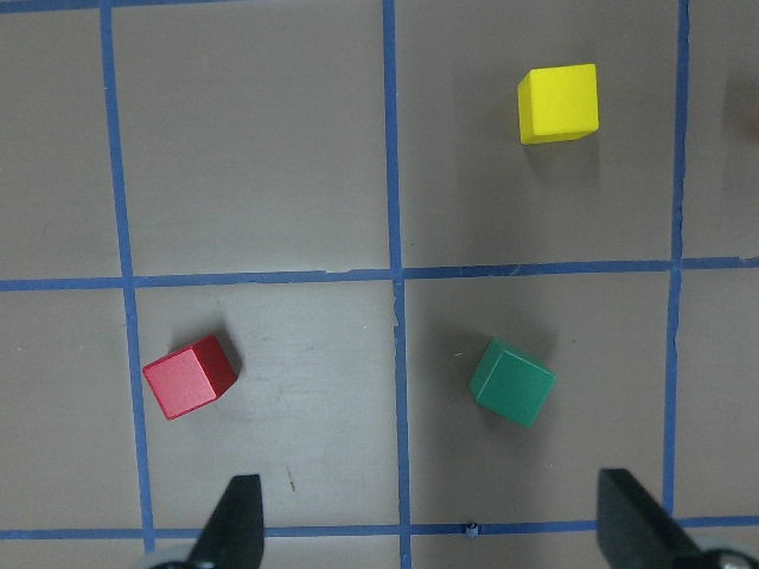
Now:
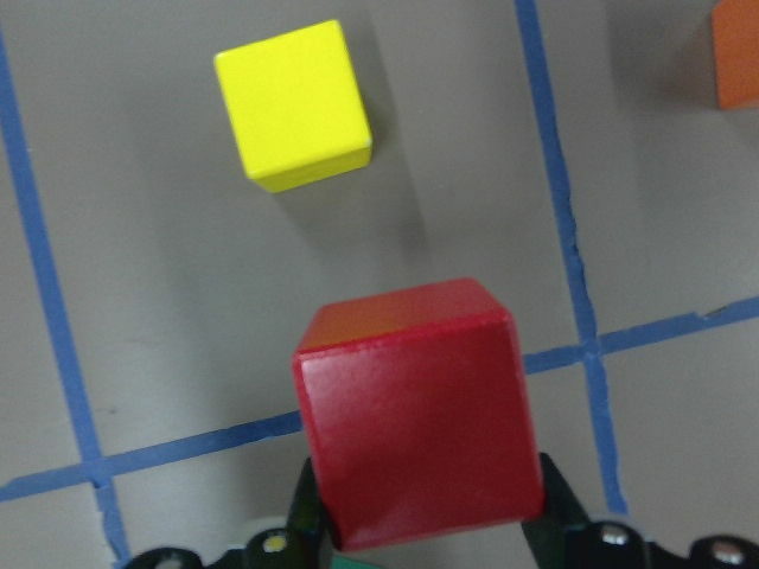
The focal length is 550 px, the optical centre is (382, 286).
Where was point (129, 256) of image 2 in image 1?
[439, 163]
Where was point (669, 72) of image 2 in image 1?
[755, 120]
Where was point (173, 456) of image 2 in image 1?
[437, 275]
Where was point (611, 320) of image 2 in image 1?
[690, 251]
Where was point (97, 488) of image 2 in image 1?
[395, 283]
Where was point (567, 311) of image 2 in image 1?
[668, 240]
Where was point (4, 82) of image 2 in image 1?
[395, 57]
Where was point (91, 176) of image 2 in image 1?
[429, 116]
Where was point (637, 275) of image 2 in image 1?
[711, 229]
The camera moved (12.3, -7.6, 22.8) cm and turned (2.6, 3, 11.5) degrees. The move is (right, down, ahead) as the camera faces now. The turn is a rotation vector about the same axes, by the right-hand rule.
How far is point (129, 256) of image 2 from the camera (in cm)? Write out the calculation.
In image 1: (439, 163)
Lens distortion: small
With the camera's turn undone = (439, 163) rotated by (-2.6, -3, -11.5) degrees = (387, 183)
Parallax in x = 387 - 129 = 258 px
Pixels from centre = 387 - 382 = 5 px
Depth = (focal length · move right - pixels from centre · move ahead) / parallax = (550 · 12.3 - 5 · 22.8) / 258 = (6765 - 114) / 258 = 6651 / 258 = 25.8 cm
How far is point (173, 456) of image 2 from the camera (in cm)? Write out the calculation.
In image 1: (437, 275)
Lens distortion: small
With the camera's turn undone = (437, 275) rotated by (-2.6, -3, -11.5) degrees = (407, 292)
Parallax in x = 407 - 173 = 234 px
Pixels from centre = 407 - 382 = 25 px
Depth = (focal length · move right - pixels from centre · move ahead) / parallax = (550 · 12.3 - 25 · 22.8) / 234 = (6765 - 570) / 234 = 6195 / 234 = 26.5 cm
